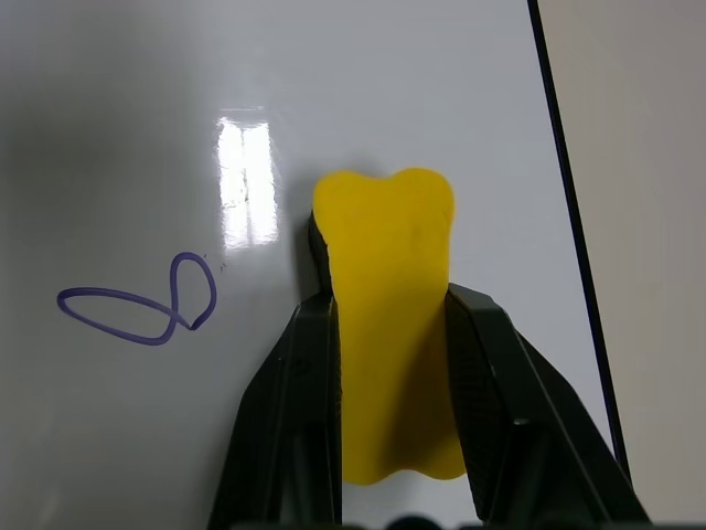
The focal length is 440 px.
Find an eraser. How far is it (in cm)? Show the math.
Pixel: (387, 320)
Endpoints: (382, 178), (396, 471)
Apparent size = √((396 - 382)² + (471 - 178)²) = 293 px
Real size ≈ 6.3 cm
Depth = focal length × real size / apparent size = 440 × 6.3 / 293 = 9.5 cm
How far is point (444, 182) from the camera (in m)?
0.099
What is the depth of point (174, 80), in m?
0.110
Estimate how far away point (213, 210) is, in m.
0.107
